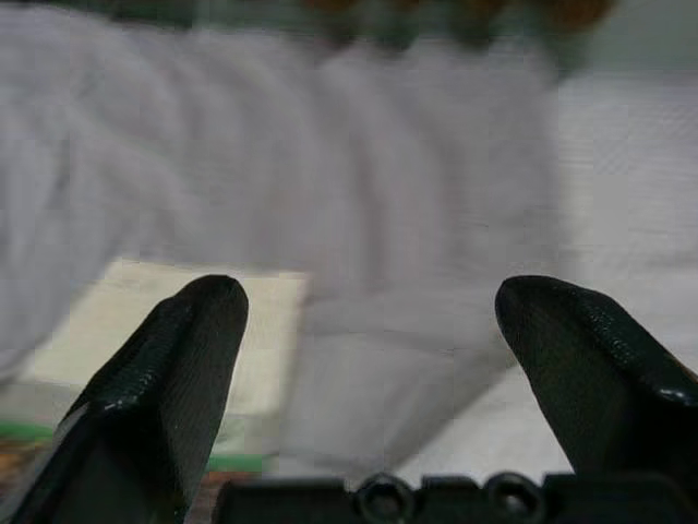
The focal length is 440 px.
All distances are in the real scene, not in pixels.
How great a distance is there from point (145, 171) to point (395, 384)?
0.46m

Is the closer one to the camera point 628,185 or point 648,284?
point 648,284

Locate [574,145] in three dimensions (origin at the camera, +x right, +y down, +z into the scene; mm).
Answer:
(349, -177, 670)

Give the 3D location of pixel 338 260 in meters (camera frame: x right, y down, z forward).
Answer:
(-0.010, 0.000, 0.463)

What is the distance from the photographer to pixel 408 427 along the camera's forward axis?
1.015 feet

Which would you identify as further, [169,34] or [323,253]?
[169,34]

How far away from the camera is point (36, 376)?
0.33 m

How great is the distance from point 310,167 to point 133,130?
0.30 m

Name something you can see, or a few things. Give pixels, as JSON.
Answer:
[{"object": "book", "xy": [267, 338]}]

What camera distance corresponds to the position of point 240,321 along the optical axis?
102 millimetres

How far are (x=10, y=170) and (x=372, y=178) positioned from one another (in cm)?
48.8

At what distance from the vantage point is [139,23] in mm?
973

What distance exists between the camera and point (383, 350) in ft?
1.10

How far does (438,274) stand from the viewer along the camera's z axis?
1.459 ft

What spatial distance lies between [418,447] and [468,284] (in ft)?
0.56

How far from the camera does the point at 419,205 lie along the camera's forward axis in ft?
1.74

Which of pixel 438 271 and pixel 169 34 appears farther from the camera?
pixel 169 34

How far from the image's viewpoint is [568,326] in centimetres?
7.5
